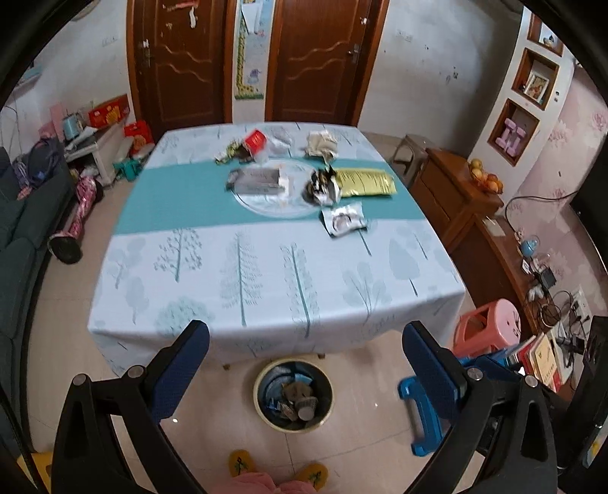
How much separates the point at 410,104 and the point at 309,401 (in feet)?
8.816

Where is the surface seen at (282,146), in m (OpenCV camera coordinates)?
(-0.048, -0.271, 0.524)

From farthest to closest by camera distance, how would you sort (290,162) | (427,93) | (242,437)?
(427,93) → (242,437) → (290,162)

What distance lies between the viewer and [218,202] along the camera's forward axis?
0.418 meters

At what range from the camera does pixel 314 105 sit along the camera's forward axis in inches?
77.89

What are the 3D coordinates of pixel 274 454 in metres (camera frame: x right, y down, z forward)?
(-0.106, 0.733, 0.639)

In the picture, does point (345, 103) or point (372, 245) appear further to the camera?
point (345, 103)

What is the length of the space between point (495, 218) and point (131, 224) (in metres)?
1.781

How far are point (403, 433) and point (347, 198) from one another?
96.1 cm

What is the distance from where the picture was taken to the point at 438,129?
7.173 ft

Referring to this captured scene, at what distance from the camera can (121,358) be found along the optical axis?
0.299 meters

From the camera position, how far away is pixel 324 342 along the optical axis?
0.384m

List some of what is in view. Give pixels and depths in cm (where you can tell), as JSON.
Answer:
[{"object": "red packet", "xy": [255, 141], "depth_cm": 49.9}, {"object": "silver wrapper", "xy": [344, 219], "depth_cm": 41.2}, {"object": "crumpled dark foil wrapper", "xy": [323, 186], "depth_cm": 41.7}, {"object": "bin", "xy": [292, 395], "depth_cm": 73.8}, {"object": "blue stool", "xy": [425, 403]}, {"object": "grey box", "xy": [258, 179], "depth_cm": 43.9}]

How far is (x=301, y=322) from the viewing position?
30.5cm

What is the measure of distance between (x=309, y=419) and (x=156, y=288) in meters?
0.641

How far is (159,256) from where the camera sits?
33.4 centimetres

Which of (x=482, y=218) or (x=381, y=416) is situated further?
(x=482, y=218)

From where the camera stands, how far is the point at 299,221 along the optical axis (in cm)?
41.1
